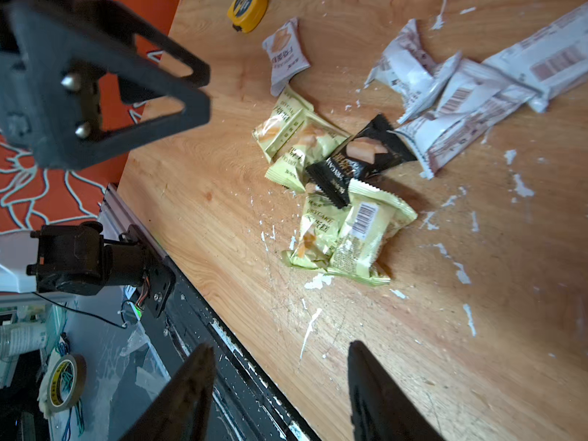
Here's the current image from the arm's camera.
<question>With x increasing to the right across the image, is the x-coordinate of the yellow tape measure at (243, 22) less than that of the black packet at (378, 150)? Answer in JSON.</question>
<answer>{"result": "yes"}</answer>
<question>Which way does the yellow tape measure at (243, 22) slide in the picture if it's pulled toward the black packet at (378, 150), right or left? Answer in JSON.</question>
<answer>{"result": "right"}</answer>
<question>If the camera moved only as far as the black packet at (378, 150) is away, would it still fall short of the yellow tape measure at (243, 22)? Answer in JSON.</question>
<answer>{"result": "yes"}</answer>
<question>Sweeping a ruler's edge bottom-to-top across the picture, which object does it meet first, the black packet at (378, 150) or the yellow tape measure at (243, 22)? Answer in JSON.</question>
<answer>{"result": "the black packet"}</answer>
